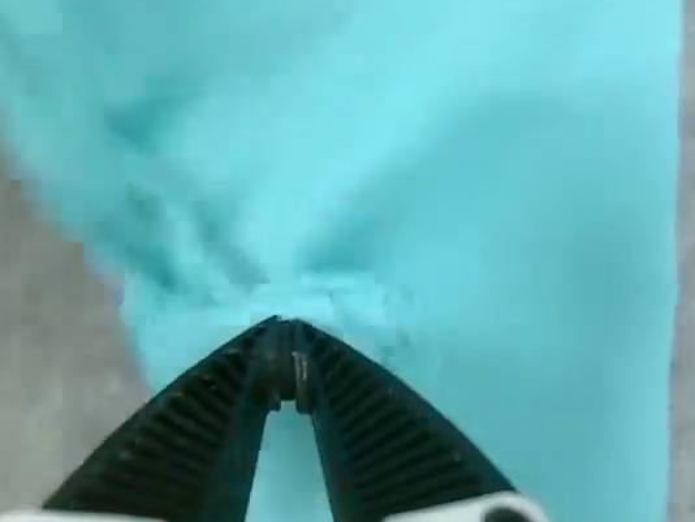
Of the point at <551, 406> and the point at <344, 421>, nearest the camera position is the point at <344, 421>.
The range from the camera to the point at <37, 155> is 5.2 in.
With the point at <640, 3> set to zero depth, the point at <120, 391> sits at 1.6 in.
The real-world distance between the point at <453, 254> and the point at <640, 3> is approximately 2.6 in.
